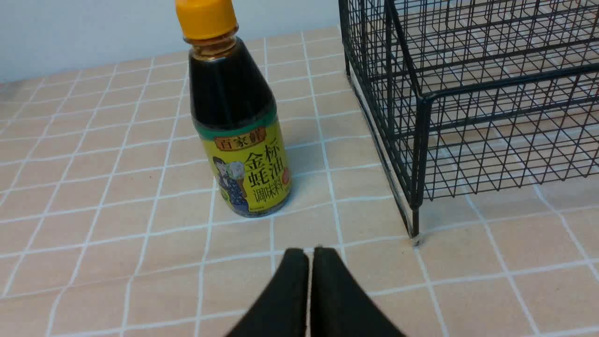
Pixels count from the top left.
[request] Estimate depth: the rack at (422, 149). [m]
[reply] Approximately 0.213 meters.
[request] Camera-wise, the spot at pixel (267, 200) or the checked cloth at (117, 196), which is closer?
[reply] The spot at pixel (267, 200) is closer to the camera.
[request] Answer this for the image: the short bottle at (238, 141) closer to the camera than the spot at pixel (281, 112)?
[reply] Yep.
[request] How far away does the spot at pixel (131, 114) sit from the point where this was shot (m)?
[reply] The camera is 0.461 meters from the spot at pixel (131, 114).
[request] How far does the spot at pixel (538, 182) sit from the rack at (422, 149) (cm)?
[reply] About 14.8 centimeters, straight-line.
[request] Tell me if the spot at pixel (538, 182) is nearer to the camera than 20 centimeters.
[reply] Nope.
